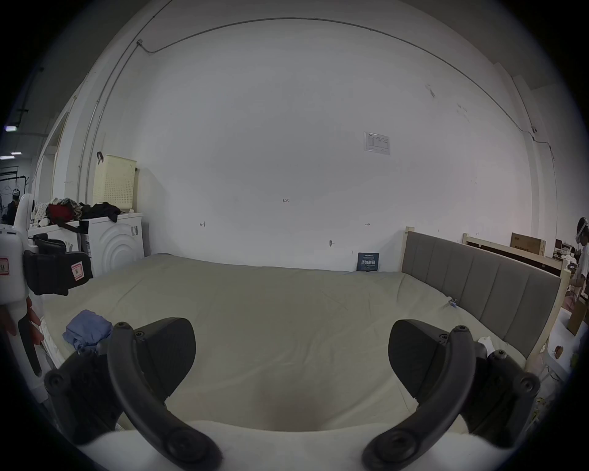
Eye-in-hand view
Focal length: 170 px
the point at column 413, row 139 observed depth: 1.09 metres
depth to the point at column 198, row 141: 1.12 metres
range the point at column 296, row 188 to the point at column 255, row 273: 0.62 metres
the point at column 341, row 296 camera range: 0.78 metres
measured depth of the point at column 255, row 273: 1.03 metres
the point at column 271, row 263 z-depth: 1.25 metres
